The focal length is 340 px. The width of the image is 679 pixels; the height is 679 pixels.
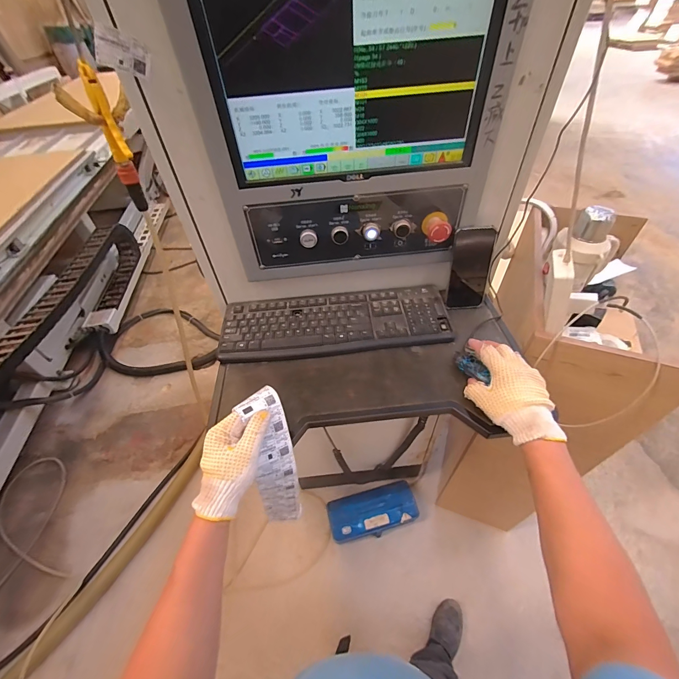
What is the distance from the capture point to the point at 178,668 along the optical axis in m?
0.36

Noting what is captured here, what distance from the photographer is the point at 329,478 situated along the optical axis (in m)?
1.50

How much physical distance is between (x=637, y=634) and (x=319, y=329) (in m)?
0.54

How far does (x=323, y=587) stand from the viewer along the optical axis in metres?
1.30

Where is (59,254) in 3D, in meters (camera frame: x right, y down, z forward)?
(-1.752, -0.530, 2.101)

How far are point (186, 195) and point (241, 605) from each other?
4.601 feet

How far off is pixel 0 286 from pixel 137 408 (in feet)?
2.88

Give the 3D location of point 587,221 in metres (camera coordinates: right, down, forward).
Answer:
(0.515, -0.245, 0.699)

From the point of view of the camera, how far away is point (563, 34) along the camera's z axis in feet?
1.43

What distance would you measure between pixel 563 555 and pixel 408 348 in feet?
1.17

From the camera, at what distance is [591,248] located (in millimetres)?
714

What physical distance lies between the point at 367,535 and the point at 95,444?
145.3cm

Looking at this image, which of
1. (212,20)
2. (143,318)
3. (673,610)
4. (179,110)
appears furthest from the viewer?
(143,318)

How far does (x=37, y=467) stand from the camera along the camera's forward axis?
161.4 cm

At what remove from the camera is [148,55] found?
41.3cm

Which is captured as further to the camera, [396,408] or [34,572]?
[34,572]

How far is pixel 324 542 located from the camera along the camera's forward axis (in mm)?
1382

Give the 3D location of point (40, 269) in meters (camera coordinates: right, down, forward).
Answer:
(-1.745, -0.408, 1.961)

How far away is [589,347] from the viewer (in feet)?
2.18

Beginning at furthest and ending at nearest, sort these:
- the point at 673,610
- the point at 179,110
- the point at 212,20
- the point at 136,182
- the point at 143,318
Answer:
the point at 143,318, the point at 673,610, the point at 136,182, the point at 179,110, the point at 212,20

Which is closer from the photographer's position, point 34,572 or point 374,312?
point 374,312

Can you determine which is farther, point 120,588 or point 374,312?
point 120,588

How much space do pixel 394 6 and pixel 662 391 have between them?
781mm
